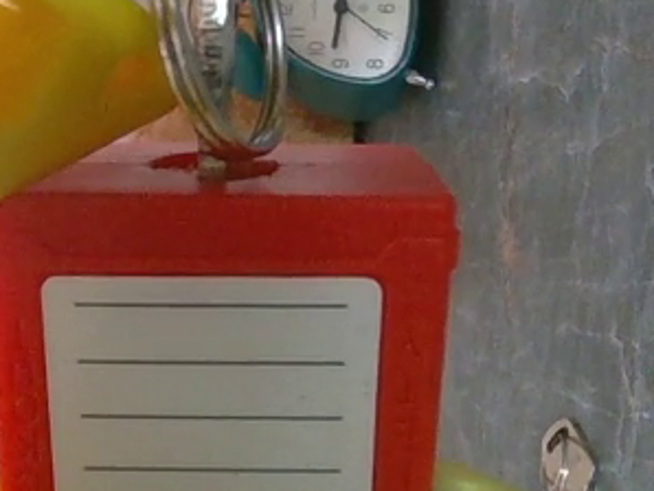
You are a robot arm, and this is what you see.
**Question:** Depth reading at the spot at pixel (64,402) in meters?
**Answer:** 0.069

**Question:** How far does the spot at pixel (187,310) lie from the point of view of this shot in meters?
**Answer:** 0.068

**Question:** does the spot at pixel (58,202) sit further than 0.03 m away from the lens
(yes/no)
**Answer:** Yes.

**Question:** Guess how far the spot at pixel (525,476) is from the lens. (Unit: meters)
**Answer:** 0.305

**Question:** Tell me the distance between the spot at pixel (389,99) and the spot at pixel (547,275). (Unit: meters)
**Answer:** 0.140

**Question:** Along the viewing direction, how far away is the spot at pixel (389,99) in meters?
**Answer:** 0.407

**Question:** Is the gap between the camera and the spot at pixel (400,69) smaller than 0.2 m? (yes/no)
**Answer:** No.

